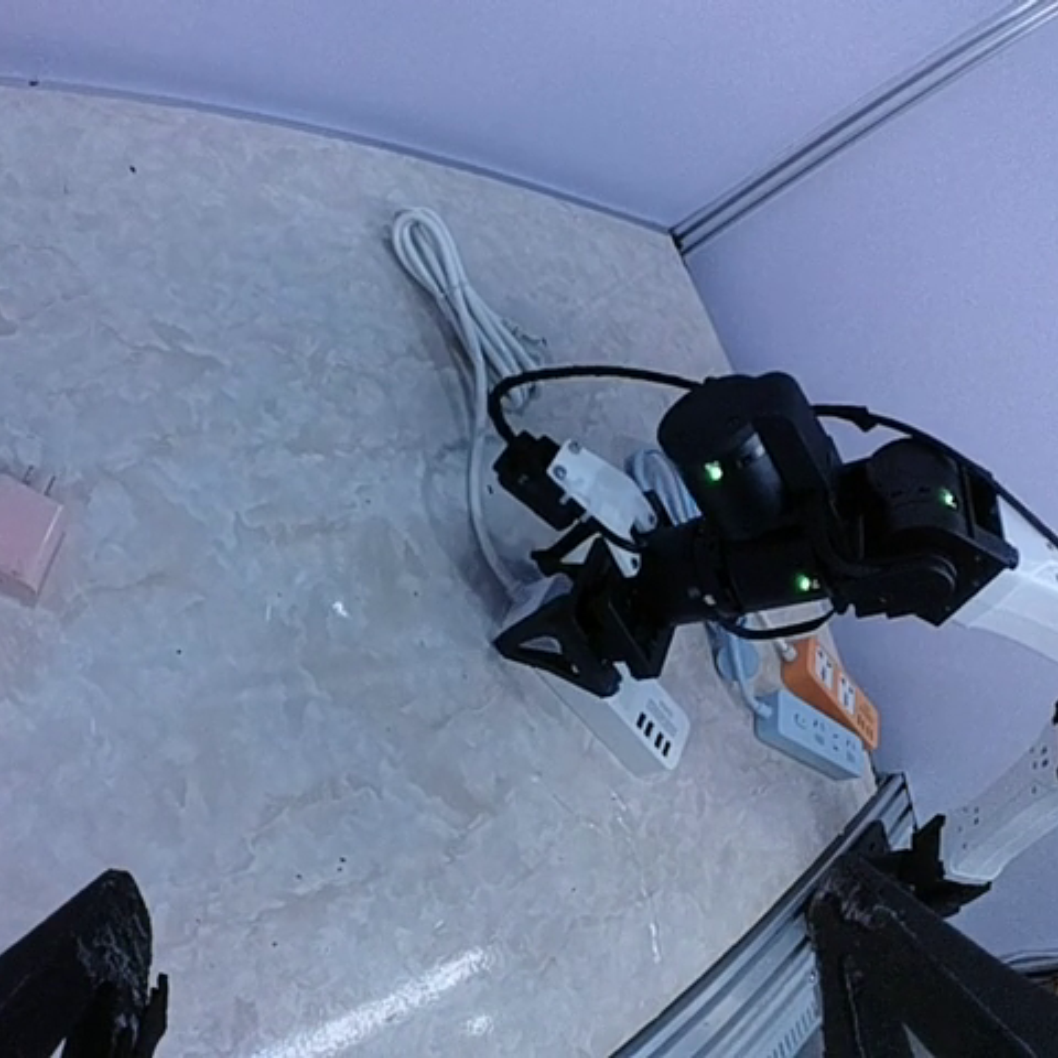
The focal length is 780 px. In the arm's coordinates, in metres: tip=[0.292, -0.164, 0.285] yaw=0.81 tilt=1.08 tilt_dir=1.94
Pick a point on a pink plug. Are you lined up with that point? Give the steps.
Pink plug: pixel (14, 534)
Spot straight below the gripper: (85, 881)
Error right in the picture ≈ -0.058 m
Error up in the picture ≈ 0.141 m
Picture right, in the arm's axes = (cos(yaw), sin(yaw)) = (cos(0.81), sin(0.81)) = (0.689, 0.724)
Picture up, in the arm's axes = (-sin(yaw), cos(yaw)) = (-0.724, 0.689)
Move = error right × picture right + error up × picture up = -0.058 × (0.689, 0.724) + 0.141 × (-0.724, 0.689) = (-0.142, 0.055) m
Target = tip + move = (0.292, -0.164) + (-0.142, 0.055) = (0.150, -0.109) m
Distance to move = √((-0.142)² + 0.055²) = 0.152 m
Lined up (within 0.02 m)? 0.152 ≥ 0.02, so no
